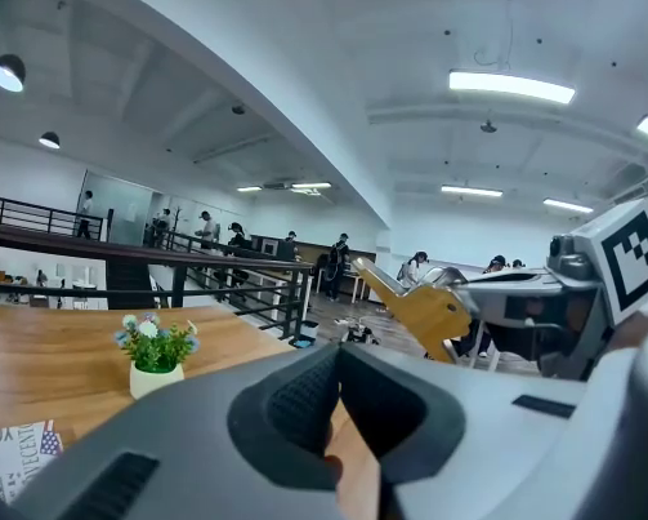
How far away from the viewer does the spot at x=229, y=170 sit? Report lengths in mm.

5458

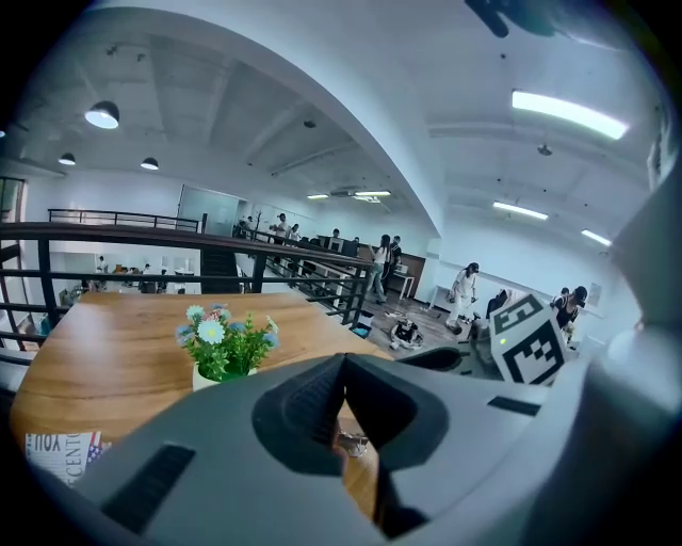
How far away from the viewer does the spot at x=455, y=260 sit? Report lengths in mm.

3911

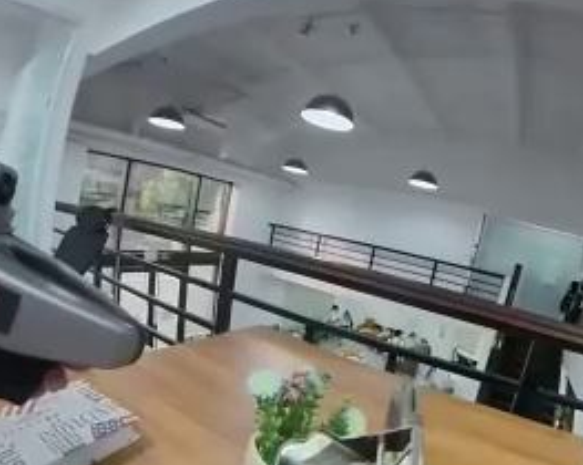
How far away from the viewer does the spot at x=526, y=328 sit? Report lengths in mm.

745

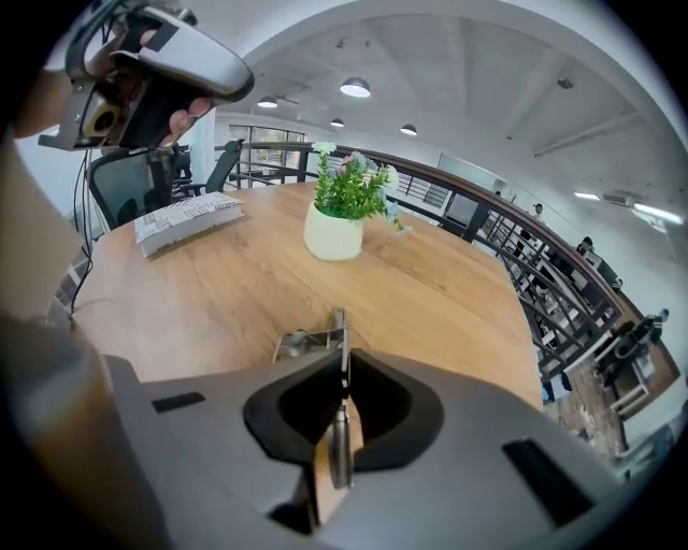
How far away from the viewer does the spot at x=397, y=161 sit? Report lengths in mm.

763

